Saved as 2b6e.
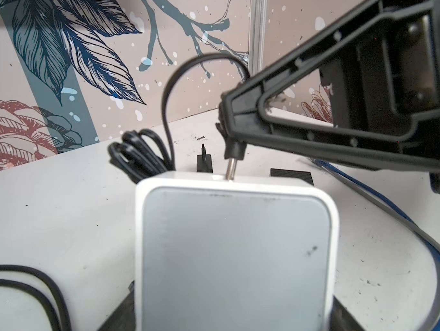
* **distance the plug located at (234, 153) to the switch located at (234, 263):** 3.8 cm
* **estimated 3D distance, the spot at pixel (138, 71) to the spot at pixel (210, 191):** 59.3 cm
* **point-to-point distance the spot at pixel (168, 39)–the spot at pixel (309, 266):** 65.7 cm
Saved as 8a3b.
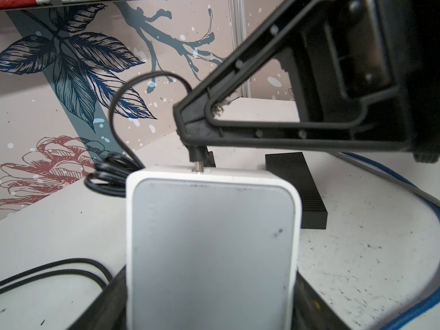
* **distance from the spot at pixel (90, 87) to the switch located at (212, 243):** 56.9 cm
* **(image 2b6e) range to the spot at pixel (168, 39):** 60.0 cm
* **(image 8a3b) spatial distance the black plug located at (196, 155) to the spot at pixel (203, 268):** 4.2 cm
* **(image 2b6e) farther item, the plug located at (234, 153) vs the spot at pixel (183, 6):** The spot at pixel (183, 6)
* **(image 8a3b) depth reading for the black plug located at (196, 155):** 8.0 cm
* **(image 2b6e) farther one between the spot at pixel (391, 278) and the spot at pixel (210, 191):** The spot at pixel (391, 278)
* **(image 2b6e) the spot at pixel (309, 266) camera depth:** 7.1 cm
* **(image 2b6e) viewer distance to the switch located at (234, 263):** 7.2 cm
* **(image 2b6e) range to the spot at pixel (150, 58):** 58.4 cm
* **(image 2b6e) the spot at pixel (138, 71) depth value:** 57.5 cm
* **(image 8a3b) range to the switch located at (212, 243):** 7.3 cm
